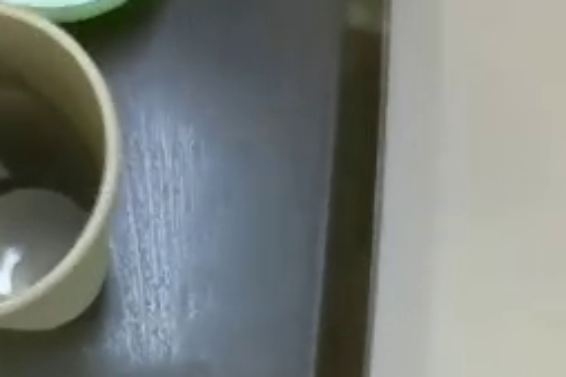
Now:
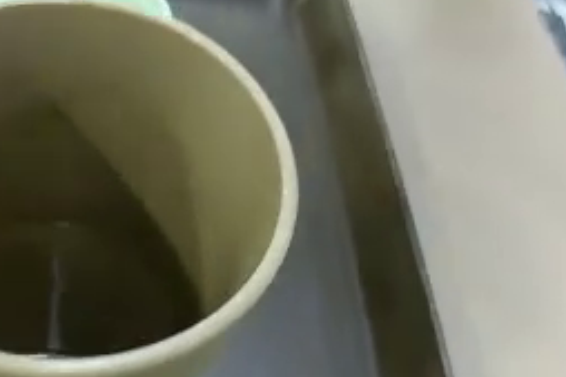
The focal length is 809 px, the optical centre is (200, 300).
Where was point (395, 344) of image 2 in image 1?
[345, 218]
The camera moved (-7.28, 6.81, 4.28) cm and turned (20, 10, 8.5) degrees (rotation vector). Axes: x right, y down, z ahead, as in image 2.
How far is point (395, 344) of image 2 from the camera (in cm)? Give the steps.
Same point in image 1: (345, 218)
Lens distortion: small
Corrected for the turn = (345, 218) rotated by (-20, -10, -8.5) degrees = (211, 493)
Parallax in x = 211 - 395 = -184 px
Pixels from centre = 211 - 200 = 11 px
Depth = (focal length * move right - pixels from centre * move ahead) / parallax = (809 * (-7.28) - 11 * 4.28) / (-184) = (-5889.52 - 47.08) / (-184) = -5936.6 / (-184) = 32.3 cm
